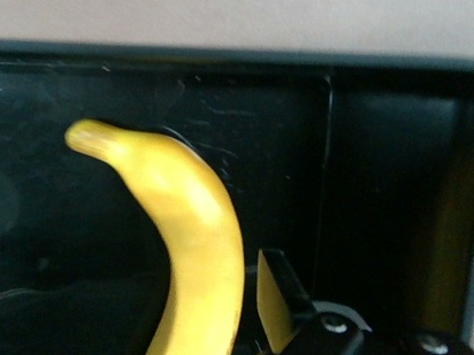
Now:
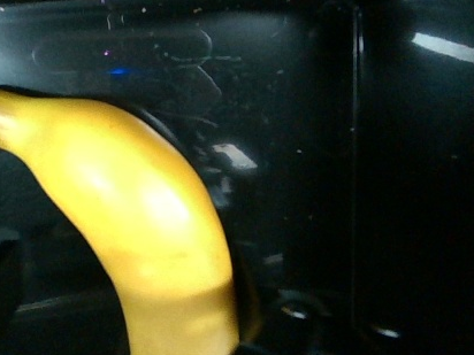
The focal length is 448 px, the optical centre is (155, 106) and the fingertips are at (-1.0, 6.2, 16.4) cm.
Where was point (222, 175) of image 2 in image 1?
[236, 188]
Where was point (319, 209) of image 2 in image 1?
[297, 217]
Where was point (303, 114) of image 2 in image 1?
[292, 153]
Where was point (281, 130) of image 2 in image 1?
[277, 162]
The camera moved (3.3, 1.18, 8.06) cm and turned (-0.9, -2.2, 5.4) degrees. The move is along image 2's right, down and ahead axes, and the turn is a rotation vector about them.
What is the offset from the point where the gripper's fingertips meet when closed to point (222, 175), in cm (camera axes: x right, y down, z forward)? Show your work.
Match in image 1: (236, 188)
Lens distortion: small
With the camera's turn undone = (236, 188) rotated by (0.9, 2.2, -5.4) degrees = (261, 173)
Disparity in x = 261 - 222 = 39 px
Pixels from centre = 261 - 155 = 106 px
Depth = (focal length × move right - pixels from centre × move ahead) / disparity = (448 × 3.3 - 106 × 8.06) / 39 = (1478.4 - 854.36) / 39 = 624.04 / 39 = 16.0 cm
Right of the camera = (x - centre x) × depth / focal length = (222 - 155) × 16.0 / 448 = 2.4 cm
Down from the camera = (y - centre y) × depth / focal length = (175 - 106) × 16.0 / 448 = 2.5 cm
From the fingertips = (right, down, depth) - fingertips = (2.4, 2.5, 16.0) - (-1.0, 6.2, 16.4) = (3.4, -3.7, -0.4) cm
Is that point where the fingertips would close? no
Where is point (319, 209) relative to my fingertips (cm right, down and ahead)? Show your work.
Match in image 1: (297, 217)
Lens distortion: small
With the camera's turn undone = (297, 217) rotated by (0.9, 2.2, -5.4) degrees = (325, 196)
Disparity in y = 196 - 209 = -13 px
Pixels from centre = 196 - 106 = 90 px
Depth = (focal length × move down - pixels from centre × move ahead) / disparity = (448 × 1.18 - 90 × 8.06) / (-13) = (528.64 - 725.4) / (-13) = -196.76 / (-13) = 15.1 cm
Right of the camera = (x - centre x) × depth / focal length = (319 - 155) × 15.1 / 448 = 5.5 cm
Down from the camera = (y - centre y) × depth / focal length = (209 - 106) × 15.1 / 448 = 3.5 cm
From the fingertips = (right, down, depth) - fingertips = (5.5, 3.5, 15.1) - (-1.0, 6.2, 16.4) = (6.5, -2.7, -1.3) cm
Is that point where the fingertips would close? no
